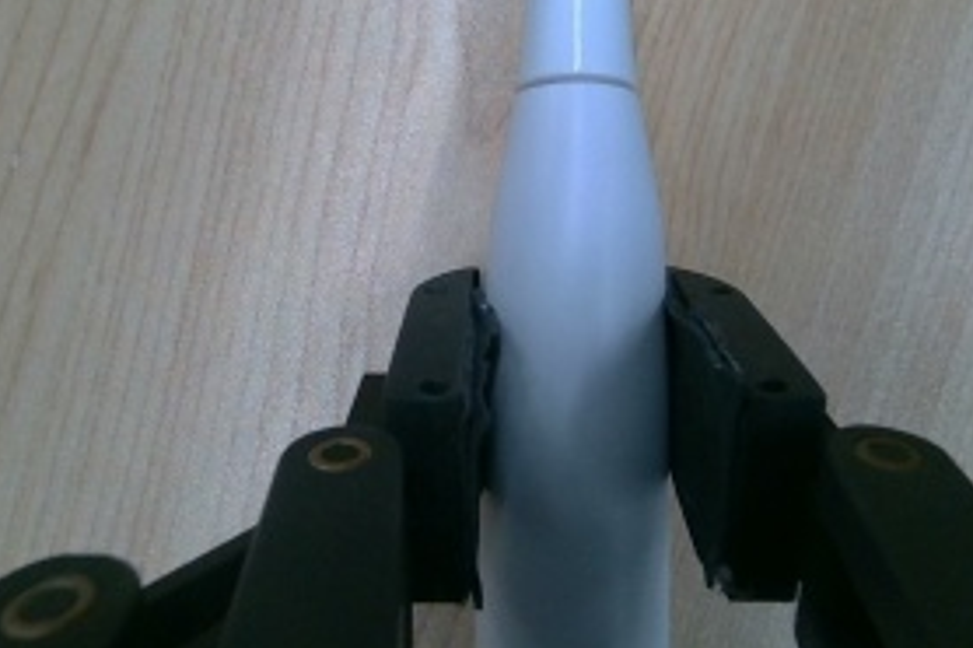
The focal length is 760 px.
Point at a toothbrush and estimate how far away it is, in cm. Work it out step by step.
Location: (575, 397)
Edges: (484, 289), (662, 293)
Size in pixels = √((662 − 484)² + (293 − 289)²) = 178 px
Physical size ≈ 2.1 cm
Distance from the camera = focal length × physical size ÷ size in pixels = 760 × 2.1 ÷ 178 = 9.0 cm
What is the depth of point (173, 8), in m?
0.113
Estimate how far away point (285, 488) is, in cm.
6.6
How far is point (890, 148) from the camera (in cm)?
11.3
